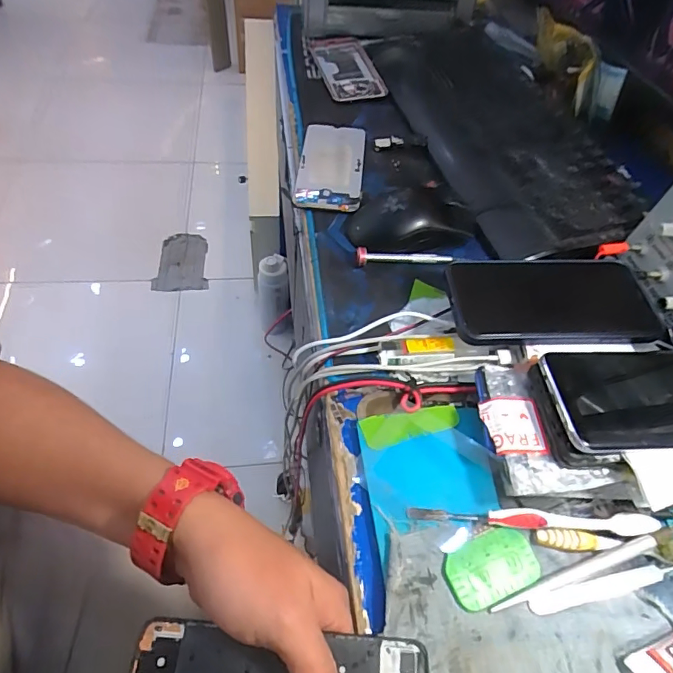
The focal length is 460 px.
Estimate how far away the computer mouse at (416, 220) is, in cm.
44.3
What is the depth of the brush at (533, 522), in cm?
29.5
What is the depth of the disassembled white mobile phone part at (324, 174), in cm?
51.4
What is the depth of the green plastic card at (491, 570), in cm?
28.3
